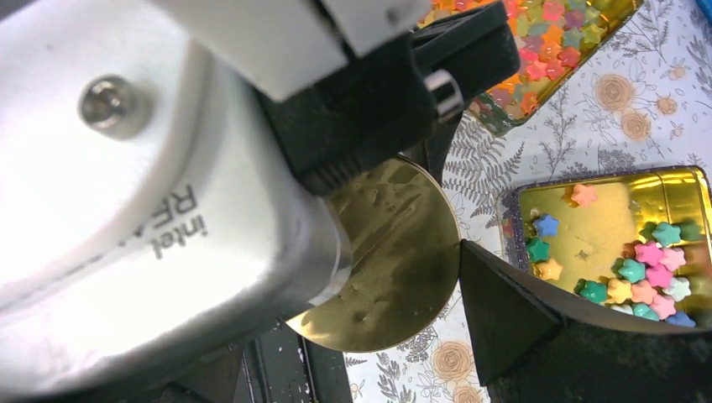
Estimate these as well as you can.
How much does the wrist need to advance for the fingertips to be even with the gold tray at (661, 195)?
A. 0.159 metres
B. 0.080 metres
A.
